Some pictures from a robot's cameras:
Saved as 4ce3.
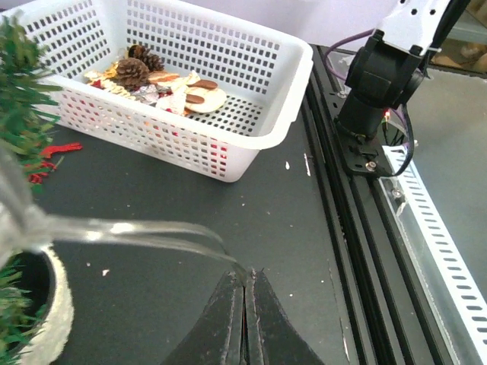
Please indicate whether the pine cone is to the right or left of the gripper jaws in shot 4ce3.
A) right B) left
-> B
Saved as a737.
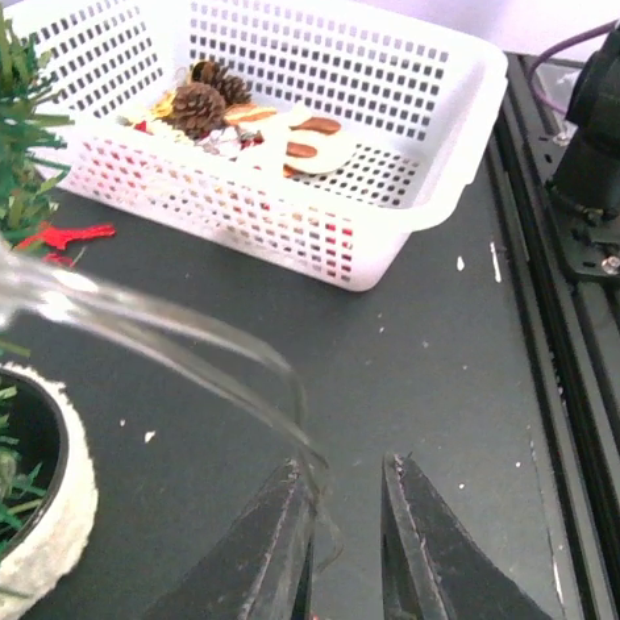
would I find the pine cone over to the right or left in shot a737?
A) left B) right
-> A
